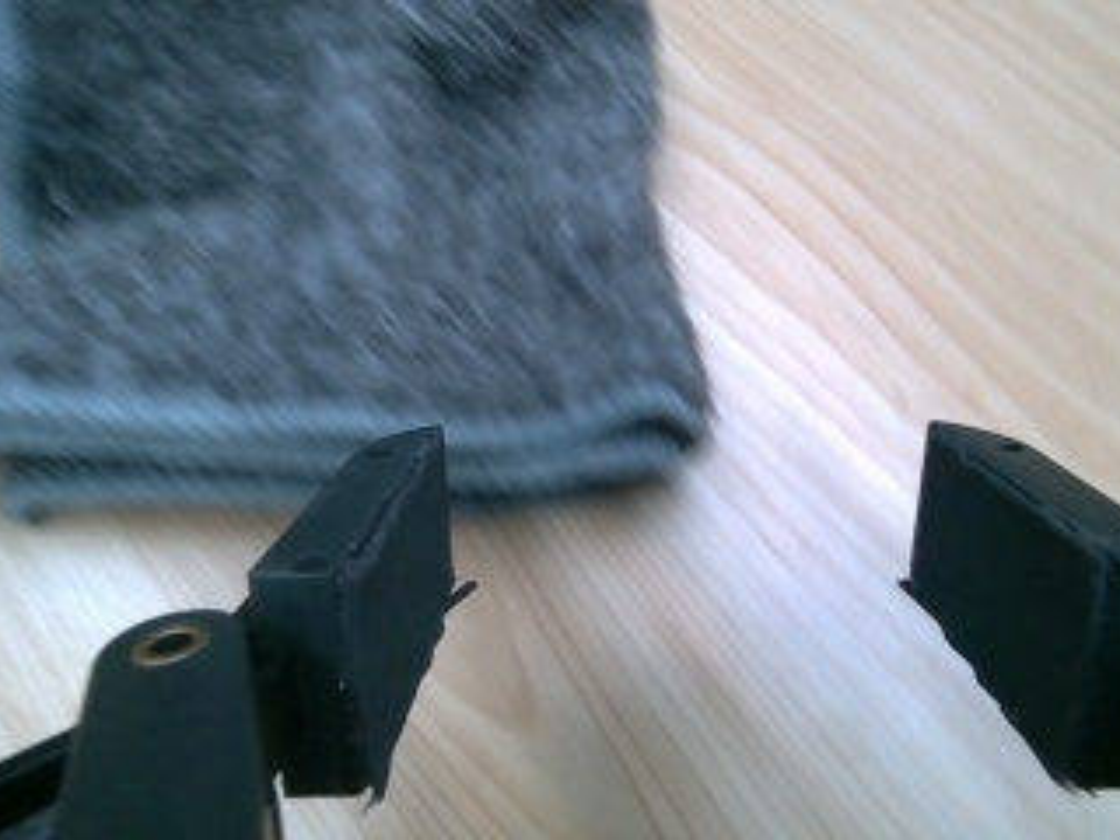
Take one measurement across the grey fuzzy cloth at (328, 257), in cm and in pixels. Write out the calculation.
Physical span ≈ 13.5 cm
Opposite edges: (5, 257), (663, 257)
Span in the image = 663 - 5 = 658 px
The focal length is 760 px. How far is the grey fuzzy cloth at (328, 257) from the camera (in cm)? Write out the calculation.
Distance from the camera = focal length · physical span / span in the image = 760 · 13.5 / 658 = 15.6 cm
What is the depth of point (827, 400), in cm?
16.6
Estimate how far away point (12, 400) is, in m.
0.13
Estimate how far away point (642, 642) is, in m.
0.14
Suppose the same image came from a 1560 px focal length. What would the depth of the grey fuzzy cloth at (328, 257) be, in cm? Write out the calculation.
Distance from the camera = focal length · physical span / span in the image = 1560 · 13.5 / 658 = 32.0 cm
